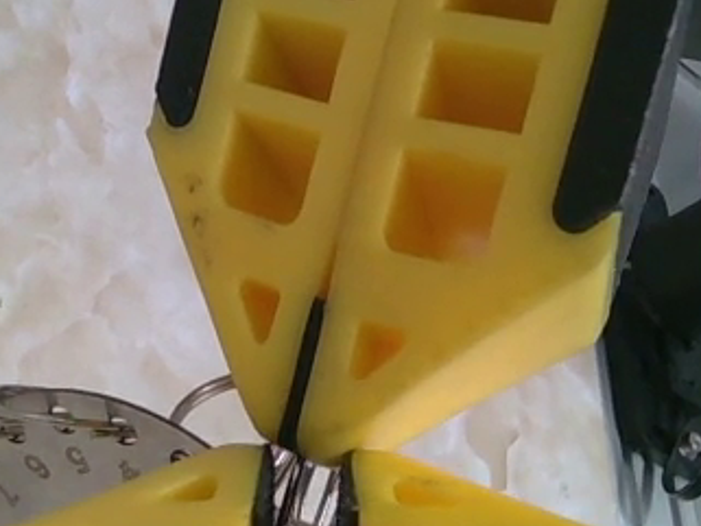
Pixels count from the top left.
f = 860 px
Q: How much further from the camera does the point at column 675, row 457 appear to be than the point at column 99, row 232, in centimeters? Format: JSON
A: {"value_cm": 14.0}
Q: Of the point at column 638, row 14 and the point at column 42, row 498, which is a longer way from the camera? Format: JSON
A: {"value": "point at column 42, row 498"}
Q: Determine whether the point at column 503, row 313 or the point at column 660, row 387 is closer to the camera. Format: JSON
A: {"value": "point at column 503, row 313"}
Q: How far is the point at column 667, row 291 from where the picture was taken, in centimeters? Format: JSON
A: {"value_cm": 44.6}
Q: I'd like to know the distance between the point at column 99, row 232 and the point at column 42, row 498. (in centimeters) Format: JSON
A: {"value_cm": 13.9}
